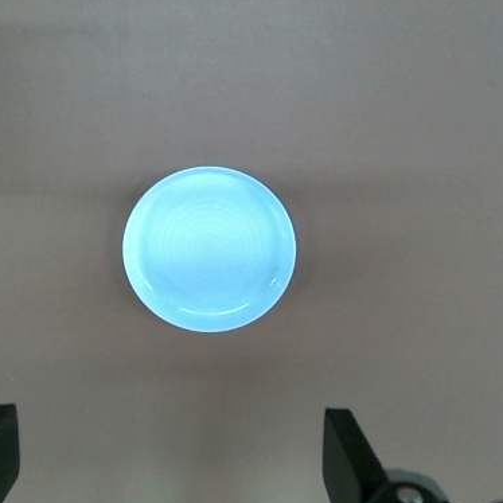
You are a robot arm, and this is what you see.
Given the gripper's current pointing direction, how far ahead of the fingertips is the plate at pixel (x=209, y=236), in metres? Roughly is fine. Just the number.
0.41
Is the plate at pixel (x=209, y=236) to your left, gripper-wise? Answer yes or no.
No
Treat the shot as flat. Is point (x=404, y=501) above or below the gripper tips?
Below
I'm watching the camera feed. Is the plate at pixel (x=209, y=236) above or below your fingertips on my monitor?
Above
